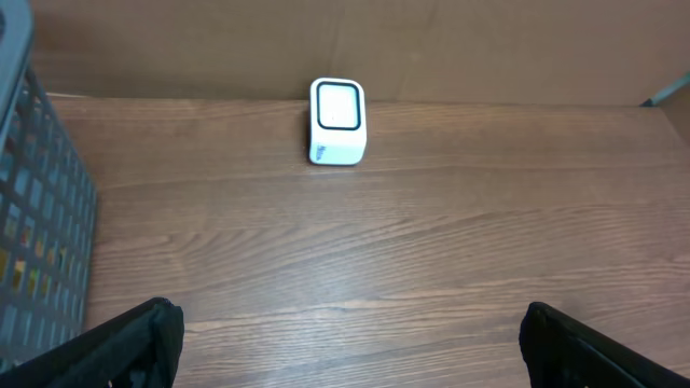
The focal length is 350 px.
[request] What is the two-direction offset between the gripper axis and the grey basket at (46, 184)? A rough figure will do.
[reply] 28 cm to the left, then 6 cm down
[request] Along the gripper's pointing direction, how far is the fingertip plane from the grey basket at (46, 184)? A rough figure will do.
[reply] 22 cm
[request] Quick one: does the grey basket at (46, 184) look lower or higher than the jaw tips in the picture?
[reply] higher
